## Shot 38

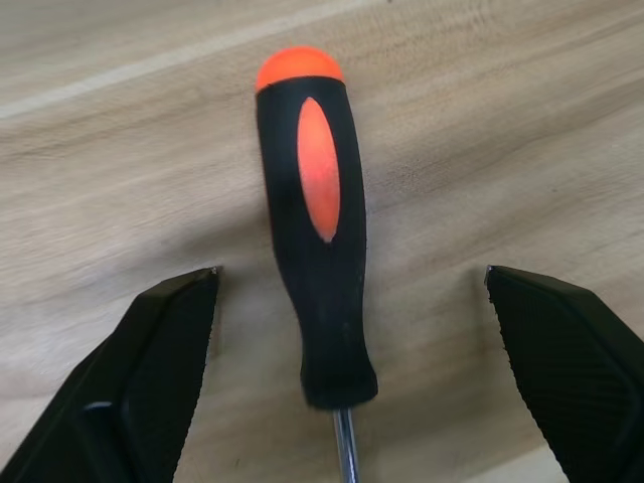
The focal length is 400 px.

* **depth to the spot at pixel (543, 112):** 4.5 inches.
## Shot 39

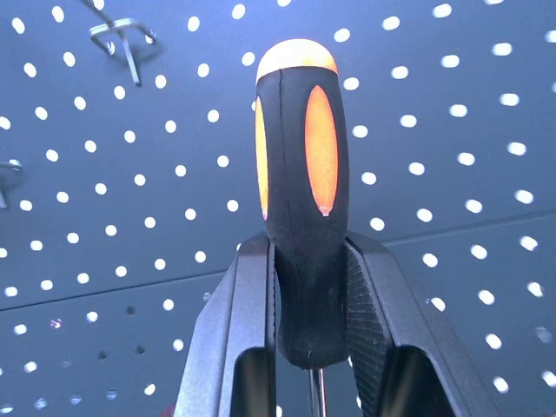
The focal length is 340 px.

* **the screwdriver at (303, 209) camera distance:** 3.2 inches.
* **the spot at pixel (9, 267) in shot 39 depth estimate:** 7.9 inches.
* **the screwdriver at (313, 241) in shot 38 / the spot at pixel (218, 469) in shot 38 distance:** 2.6 inches.
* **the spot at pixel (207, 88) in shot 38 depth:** 4.3 inches.
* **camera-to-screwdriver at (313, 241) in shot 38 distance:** 3.7 inches.
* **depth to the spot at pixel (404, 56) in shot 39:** 6.6 inches.
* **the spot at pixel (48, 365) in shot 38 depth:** 4.1 inches.
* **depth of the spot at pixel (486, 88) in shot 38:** 4.5 inches.
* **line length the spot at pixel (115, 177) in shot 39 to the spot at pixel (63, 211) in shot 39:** 1.5 inches.
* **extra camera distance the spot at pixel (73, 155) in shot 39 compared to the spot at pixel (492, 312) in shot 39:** 1.1 inches.
